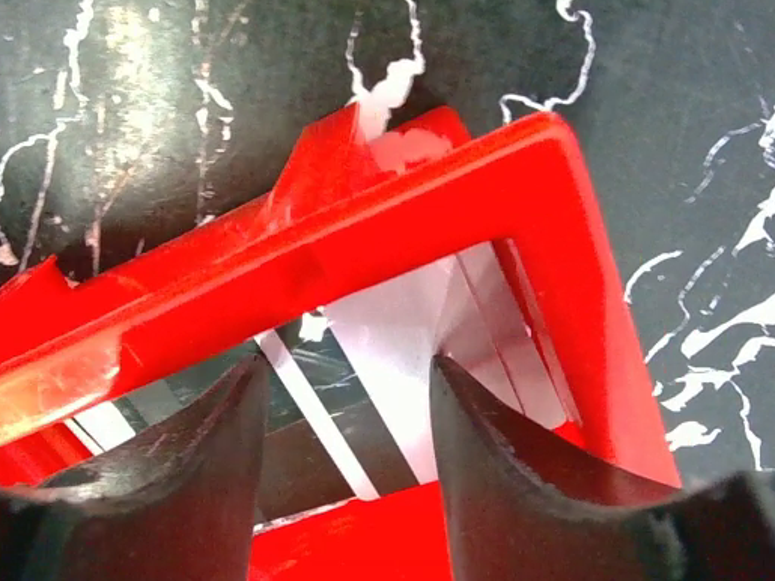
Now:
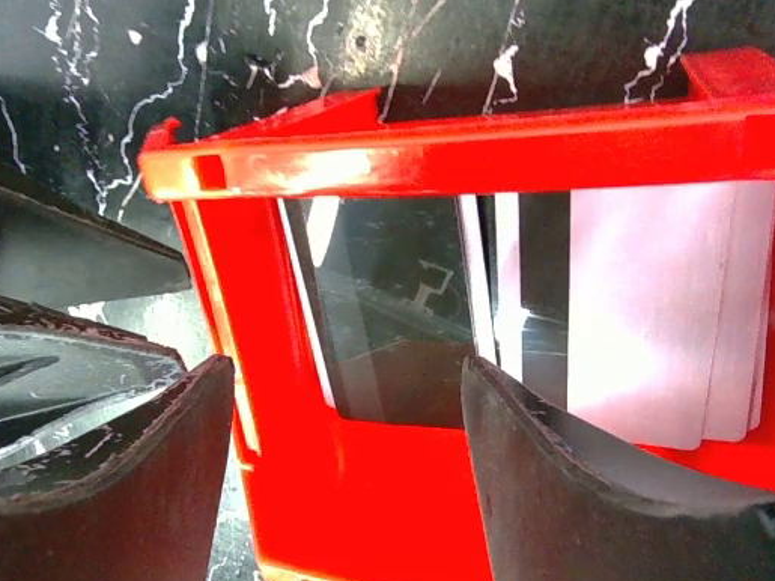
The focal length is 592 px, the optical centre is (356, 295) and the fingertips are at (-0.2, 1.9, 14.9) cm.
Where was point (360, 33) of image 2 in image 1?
[46, 210]
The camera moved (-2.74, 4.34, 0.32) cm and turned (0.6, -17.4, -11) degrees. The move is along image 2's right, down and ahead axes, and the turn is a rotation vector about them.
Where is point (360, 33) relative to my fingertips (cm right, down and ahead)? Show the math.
Match in image 1: (46, 210)
Lens distortion: small
Without the rotation = (46, 210) rotated by (-0.6, 17.4, 11) degrees = (267, 188)
Disparity in y = 188 − 33 = 155 px
Pixels from centre = 188 − 295 = -107 px
Depth = (focal length × move down − pixels from centre × move ahead) / disparity = (592 × 4.34 − (-107) × 0.32) / 155 = (2569.28 − (-34.24)) / 155 = 2603.52 / 155 = 16.8 cm
Right of the camera = (x − centre x) × depth / focal length = (360 − 356) × 16.8 / 592 = 0.1 cm
Down from the camera = (y − centre y) × depth / focal length = (33 − 295) × 16.8 / 592 = -7.4 cm
From the fingertips = (right, down, depth) − fingertips = (0.1, -7.4, 16.8) − (-0.2, 1.9, 14.9) = (0.3, -9.3, 1.9) cm
Would the fingertips close on that exact spot? no
